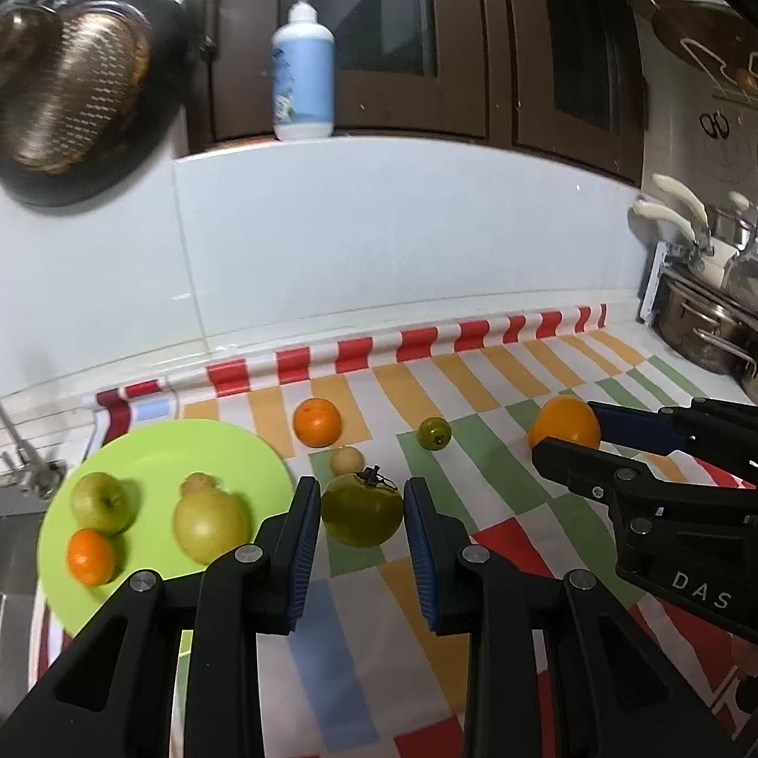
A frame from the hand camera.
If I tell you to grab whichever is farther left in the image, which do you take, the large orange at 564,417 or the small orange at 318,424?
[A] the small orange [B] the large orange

A

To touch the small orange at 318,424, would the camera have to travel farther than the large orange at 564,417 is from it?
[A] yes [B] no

A

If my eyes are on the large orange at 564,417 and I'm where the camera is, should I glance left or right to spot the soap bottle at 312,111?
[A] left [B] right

A

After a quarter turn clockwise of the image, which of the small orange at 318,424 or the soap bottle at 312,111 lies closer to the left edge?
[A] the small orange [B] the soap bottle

A

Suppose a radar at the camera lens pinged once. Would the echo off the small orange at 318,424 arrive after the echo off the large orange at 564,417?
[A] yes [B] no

A

